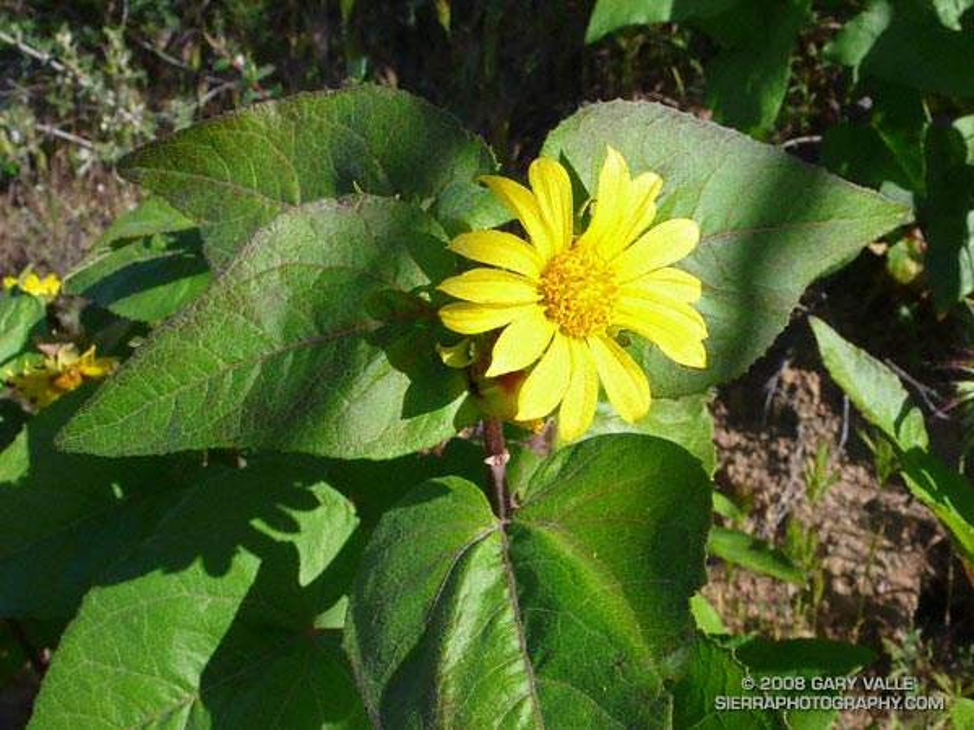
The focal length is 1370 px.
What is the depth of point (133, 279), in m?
0.33
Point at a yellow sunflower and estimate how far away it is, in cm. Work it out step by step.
Pixel: (578, 294)
Edges: (568, 440), (611, 148)
Size in pixels = sqrt((611 - 568)^2 + (440 - 148)^2) = 295 px
Physical size: about 5.2 cm
Depth = focal length * physical size / size in pixels = 1370 * 5.2 / 295 = 24.1 cm
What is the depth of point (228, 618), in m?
0.28
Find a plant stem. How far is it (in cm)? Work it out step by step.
Pixel: (497, 469)
Edges: (492, 419), (502, 521)
Size in pixels = sqrt((502 - 492)^2 + (521 - 419)^2) = 102 px
Physical size: about 2.0 cm
Depth = focal length * physical size / size in pixels = 1370 * 2.0 / 102 = 26.9 cm
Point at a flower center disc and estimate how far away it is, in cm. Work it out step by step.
Pixel: (578, 292)
Edges: (572, 249), (586, 336)
Size in pixels = sqrt((586 - 572)^2 + (336 - 249)^2) = 88 px
Physical size: about 1.6 cm
Depth = focal length * physical size / size in pixels = 1370 * 1.6 / 88 = 24.9 cm
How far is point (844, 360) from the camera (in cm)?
32.5
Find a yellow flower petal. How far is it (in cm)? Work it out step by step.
Pixel: (620, 206)
Edges: (604, 257), (624, 159)
Size in pixels = sqrt((624 - 604)^2 + (257 - 159)^2) = 100 px
Physical size: about 1.8 cm
Depth = focal length * physical size / size in pixels = 1370 * 1.8 / 100 = 24.7 cm
